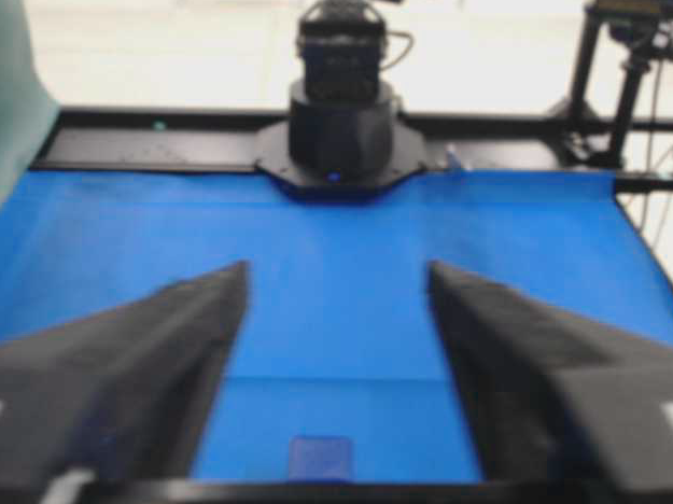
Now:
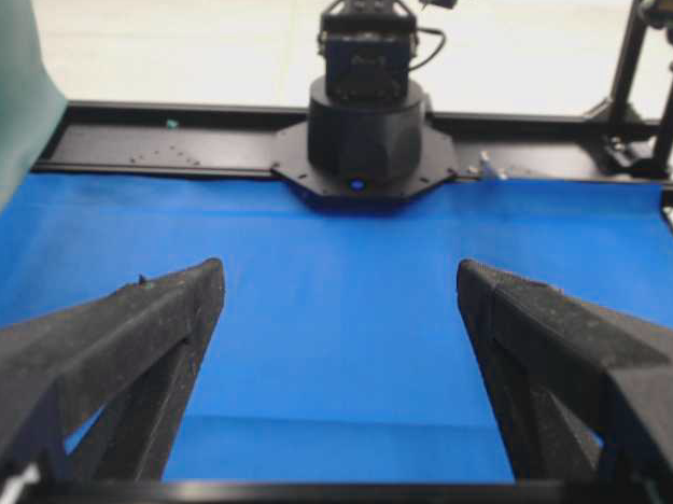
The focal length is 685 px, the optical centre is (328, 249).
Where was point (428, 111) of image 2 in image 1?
[401, 110]
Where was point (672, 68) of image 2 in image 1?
[623, 66]
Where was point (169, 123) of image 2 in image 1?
[157, 125]
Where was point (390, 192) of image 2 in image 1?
[364, 183]
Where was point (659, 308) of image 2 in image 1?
[610, 281]
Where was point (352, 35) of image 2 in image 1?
[327, 38]
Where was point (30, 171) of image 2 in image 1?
[27, 170]
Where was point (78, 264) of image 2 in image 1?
[75, 252]
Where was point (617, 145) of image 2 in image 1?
[575, 140]
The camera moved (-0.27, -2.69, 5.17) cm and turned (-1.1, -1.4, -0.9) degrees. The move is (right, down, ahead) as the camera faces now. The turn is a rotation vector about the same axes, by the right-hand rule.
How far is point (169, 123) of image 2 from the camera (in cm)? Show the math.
Match in image 1: (157, 125)
Lens distortion: small
With the camera's turn undone = (157, 125) rotated by (1.1, 1.4, 0.9) degrees = (176, 110)
Parallax in y = 110 - 123 = -13 px
Pixels from centre = 110 - 249 = -139 px
Depth = (focal length * move down - pixels from centre * move ahead) / parallax = (685 * (-2.69) - (-139) * 5.17) / (-13) = (-1842.65 - (-718.63)) / (-13) = -1124.02 / (-13) = 86.5 cm
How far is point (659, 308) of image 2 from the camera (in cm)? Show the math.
Match in image 1: (610, 281)
Lens distortion: small
With the camera's turn undone = (610, 281) rotated by (1.1, 1.4, 0.9) degrees = (629, 273)
Parallax in y = 273 - 308 = -35 px
Pixels from centre = 273 - 249 = 24 px
Depth = (focal length * move down - pixels from centre * move ahead) / parallax = (685 * (-2.69) - 24 * 5.17) / (-35) = (-1842.65 - 124.08) / (-35) = -1966.73 / (-35) = 56.2 cm
